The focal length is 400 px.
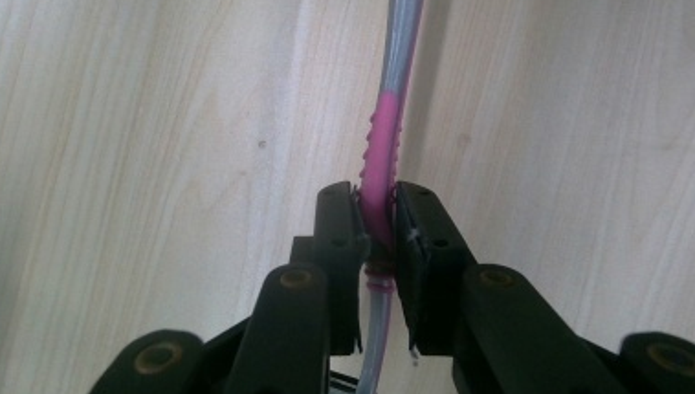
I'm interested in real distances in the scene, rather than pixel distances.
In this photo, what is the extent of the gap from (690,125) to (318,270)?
0.585 ft

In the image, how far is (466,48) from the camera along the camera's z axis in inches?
6.59

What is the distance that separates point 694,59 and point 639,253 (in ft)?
0.272

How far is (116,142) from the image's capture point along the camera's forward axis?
6.73 inches

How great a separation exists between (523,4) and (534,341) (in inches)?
6.13

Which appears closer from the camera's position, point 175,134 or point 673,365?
point 673,365

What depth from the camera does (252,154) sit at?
0.559 feet

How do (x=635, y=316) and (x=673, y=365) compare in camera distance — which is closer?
(x=673, y=365)

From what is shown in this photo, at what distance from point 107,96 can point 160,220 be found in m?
0.060

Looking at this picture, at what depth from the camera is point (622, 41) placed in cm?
16.6

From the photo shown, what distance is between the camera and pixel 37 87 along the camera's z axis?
170mm

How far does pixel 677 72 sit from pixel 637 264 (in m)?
0.081

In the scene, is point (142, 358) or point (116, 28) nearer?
point (142, 358)

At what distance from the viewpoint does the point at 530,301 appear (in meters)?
0.067

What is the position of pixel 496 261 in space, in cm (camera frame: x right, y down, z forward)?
(6.3, 2.7, 17.0)

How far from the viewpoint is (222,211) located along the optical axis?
6.75 inches

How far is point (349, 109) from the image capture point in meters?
0.169

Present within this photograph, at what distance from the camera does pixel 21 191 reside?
6.78 inches

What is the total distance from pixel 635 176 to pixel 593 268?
0.138ft

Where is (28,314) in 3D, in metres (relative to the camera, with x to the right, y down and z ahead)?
(-0.144, 0.053, 0.174)

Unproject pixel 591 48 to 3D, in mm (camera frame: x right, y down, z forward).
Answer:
(101, -62, 167)
